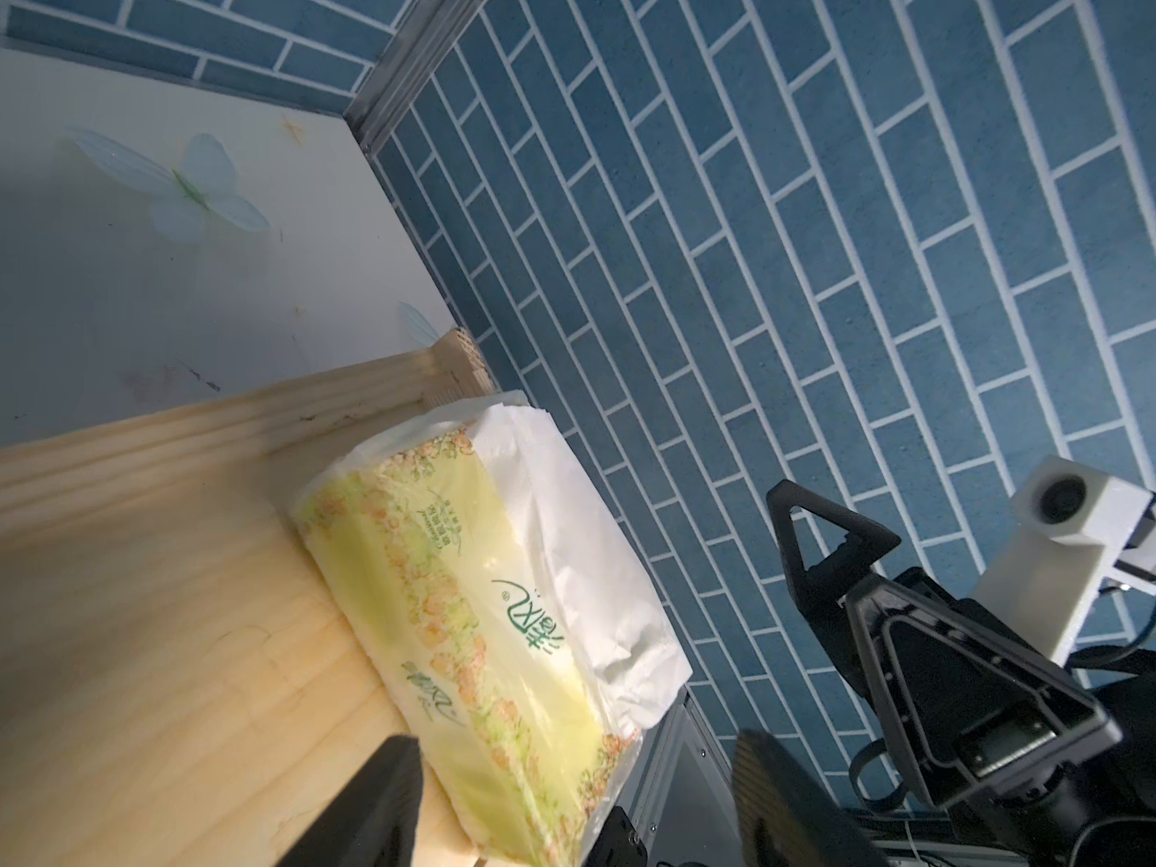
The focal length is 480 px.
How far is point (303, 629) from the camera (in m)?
0.144
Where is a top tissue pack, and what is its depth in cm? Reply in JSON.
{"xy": [469, 600], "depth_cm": 13.4}
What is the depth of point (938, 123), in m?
0.377
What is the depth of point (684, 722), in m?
0.676
